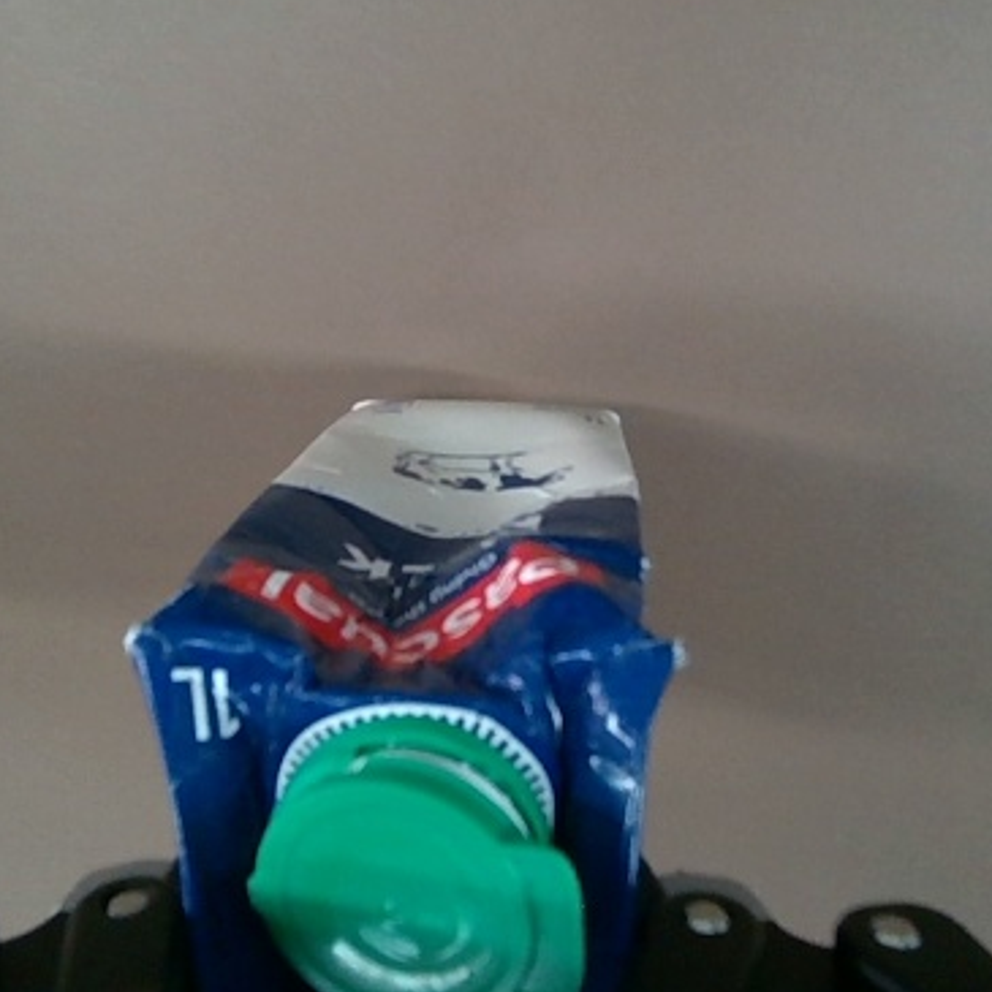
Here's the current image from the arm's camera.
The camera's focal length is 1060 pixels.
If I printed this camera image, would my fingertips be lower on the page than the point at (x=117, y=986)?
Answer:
no
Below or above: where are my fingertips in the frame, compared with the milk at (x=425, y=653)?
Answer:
below
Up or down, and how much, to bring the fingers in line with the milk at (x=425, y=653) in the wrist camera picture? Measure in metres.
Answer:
up 0.040
